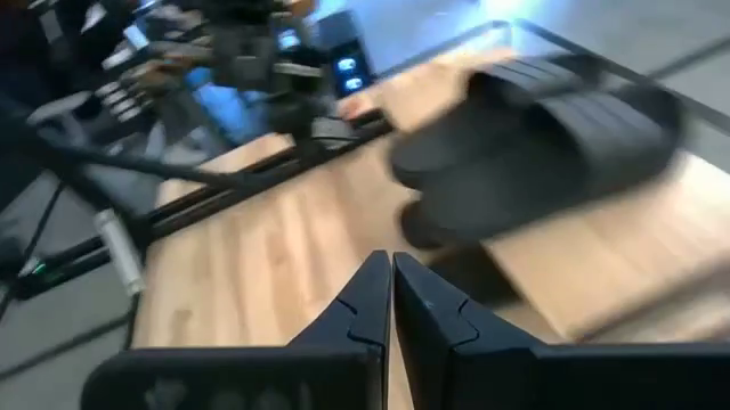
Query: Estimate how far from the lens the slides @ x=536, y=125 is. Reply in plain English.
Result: The estimated depth of the slides @ x=536, y=125 from the camera is 37.2 centimetres.
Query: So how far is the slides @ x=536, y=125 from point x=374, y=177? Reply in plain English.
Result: The direct distance between the slides @ x=536, y=125 and point x=374, y=177 works out to 33.3 centimetres.
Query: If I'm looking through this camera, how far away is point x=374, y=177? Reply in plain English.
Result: Looking through the camera, point x=374, y=177 is about 66.6 centimetres away.
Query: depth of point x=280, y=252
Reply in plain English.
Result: Point x=280, y=252 sits 61.4 centimetres from the camera.
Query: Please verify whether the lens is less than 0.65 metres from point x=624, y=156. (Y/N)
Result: Y
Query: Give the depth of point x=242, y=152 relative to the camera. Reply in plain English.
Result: Point x=242, y=152 appears at a camera distance of 83.7 centimetres.
